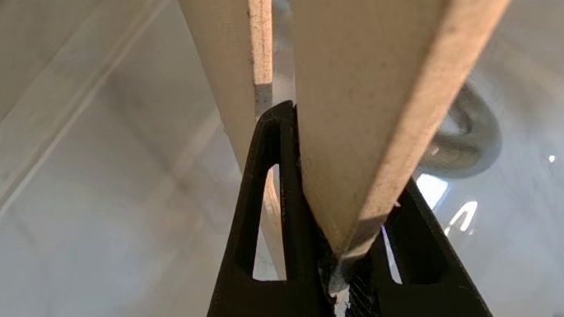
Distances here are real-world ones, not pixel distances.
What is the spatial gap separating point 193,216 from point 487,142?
23.8 cm

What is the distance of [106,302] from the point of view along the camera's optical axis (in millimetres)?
424

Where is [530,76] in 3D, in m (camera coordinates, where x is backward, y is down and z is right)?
(-0.451, -0.070, 0.210)

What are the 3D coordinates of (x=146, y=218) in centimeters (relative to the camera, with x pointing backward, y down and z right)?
(-43.4, 4.9, -11.1)

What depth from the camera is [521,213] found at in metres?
0.433

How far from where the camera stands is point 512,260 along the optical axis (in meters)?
0.427

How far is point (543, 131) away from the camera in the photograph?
1.455 feet

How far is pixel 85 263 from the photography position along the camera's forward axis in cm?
42.9

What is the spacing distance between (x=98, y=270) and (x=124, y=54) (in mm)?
184

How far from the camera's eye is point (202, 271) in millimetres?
427

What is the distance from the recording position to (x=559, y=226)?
0.430 m

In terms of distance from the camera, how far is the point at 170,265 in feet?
1.404

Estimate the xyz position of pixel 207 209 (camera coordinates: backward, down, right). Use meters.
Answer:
(-0.435, 0.041, -0.062)

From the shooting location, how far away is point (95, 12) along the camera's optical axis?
45.0 centimetres

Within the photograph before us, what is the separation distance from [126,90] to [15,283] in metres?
0.181

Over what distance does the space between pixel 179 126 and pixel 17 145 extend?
13.5cm

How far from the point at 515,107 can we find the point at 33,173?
408 mm

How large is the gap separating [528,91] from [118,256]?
36.6 centimetres
